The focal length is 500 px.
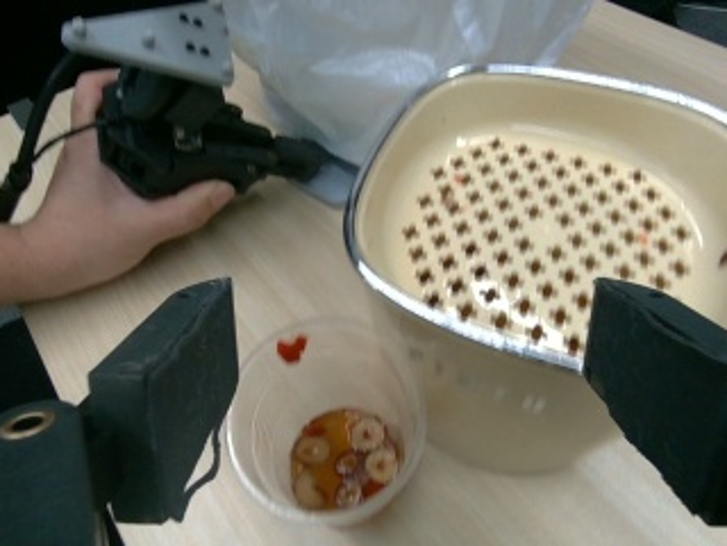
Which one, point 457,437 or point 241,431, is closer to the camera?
point 241,431

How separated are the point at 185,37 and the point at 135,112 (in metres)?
0.045

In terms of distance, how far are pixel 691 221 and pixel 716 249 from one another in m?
0.017

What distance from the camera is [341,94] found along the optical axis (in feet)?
0.893

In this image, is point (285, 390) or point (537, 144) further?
point (537, 144)

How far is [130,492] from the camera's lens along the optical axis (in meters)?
0.068

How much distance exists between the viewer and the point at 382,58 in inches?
10.11

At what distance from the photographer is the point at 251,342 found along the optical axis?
0.292 meters

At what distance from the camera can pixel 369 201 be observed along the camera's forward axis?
0.184 m

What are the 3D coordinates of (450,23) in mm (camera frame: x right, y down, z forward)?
(43, -123, 243)

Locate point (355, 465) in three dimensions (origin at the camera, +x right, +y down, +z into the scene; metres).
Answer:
(-0.004, 0.090, 0.230)

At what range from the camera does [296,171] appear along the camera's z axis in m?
0.335

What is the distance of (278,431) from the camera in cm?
21.4

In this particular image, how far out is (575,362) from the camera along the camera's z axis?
5.42 inches

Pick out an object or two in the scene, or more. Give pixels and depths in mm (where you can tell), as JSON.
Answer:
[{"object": "cream strainer bowl", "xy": [571, 205], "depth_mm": 205}, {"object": "small clear cup", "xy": [326, 415]}]

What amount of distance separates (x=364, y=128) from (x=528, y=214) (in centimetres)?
12.9

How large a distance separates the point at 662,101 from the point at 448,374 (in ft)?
0.484

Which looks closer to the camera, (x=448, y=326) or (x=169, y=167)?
(x=448, y=326)
